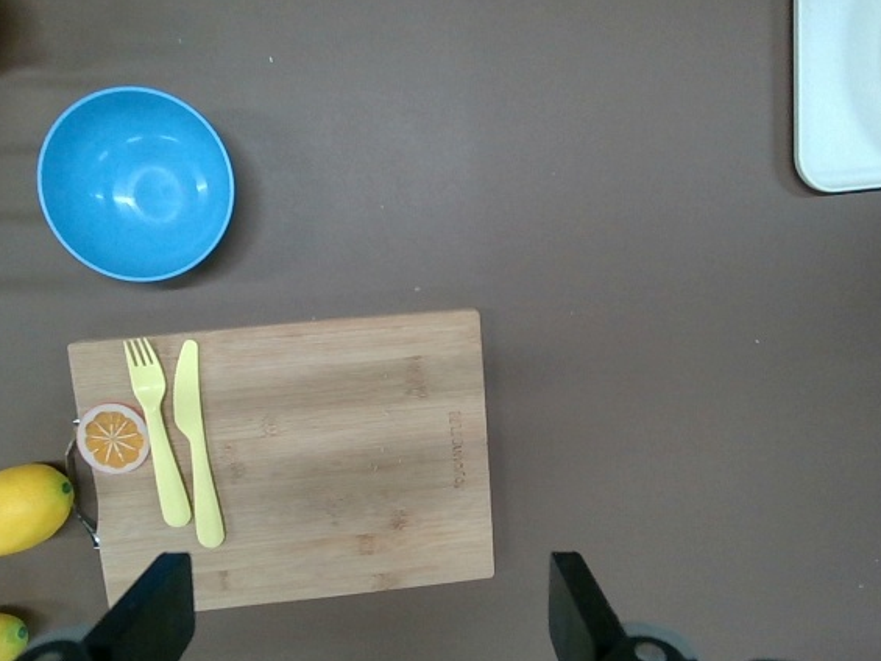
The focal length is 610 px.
Compute the distance along the gripper's forward axis from the finger tips to the cutting board at (x=348, y=443).
0.334 meters

Current distance from fingertips to the orange at (x=113, y=435)?
0.388 meters

The gripper needs to line up with the cutting board at (x=348, y=443); what side-to-side move does that take?
0.042 meters left

